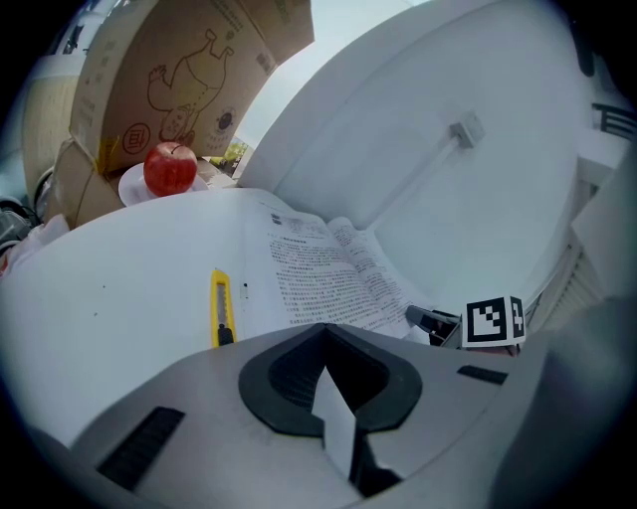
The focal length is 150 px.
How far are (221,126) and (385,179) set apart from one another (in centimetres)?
42.5

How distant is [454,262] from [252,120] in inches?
39.73

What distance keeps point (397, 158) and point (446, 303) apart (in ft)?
2.008

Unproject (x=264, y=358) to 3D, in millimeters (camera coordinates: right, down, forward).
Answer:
(-27, 51, 61)

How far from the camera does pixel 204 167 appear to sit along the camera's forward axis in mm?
269

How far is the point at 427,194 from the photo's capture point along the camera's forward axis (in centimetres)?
35.4

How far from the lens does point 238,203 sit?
0.193 metres

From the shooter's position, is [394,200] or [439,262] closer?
[394,200]

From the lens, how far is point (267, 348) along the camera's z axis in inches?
2.78

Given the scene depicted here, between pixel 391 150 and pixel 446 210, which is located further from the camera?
pixel 446 210

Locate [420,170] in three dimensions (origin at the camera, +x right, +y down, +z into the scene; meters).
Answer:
(0.262, -0.217, 0.324)

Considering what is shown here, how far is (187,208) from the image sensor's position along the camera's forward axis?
0.410 ft

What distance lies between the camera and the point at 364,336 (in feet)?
0.282

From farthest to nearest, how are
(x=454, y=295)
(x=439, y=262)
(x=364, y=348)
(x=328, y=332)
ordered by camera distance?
(x=454, y=295) > (x=439, y=262) > (x=328, y=332) > (x=364, y=348)

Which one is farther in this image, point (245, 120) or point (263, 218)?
point (245, 120)

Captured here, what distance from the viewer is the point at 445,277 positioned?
49.4cm

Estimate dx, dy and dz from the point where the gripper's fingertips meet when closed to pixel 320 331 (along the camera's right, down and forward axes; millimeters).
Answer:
(-8, 1, -14)

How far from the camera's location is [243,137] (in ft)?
1.737

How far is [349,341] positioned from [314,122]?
392mm

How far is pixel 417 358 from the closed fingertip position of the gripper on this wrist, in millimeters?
67

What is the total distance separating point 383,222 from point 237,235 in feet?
1.223

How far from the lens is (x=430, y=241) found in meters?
0.424

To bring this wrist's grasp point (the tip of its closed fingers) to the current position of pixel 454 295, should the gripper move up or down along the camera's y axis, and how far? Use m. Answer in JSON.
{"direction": "down", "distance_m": 0.135}

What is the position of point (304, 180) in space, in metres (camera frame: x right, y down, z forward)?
(-0.041, -0.182, 0.354)

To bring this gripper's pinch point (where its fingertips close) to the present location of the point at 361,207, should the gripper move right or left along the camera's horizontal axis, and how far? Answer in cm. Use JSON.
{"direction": "right", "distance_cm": 10.2}

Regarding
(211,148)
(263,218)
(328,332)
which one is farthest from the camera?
(211,148)

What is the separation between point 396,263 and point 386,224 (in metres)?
0.150
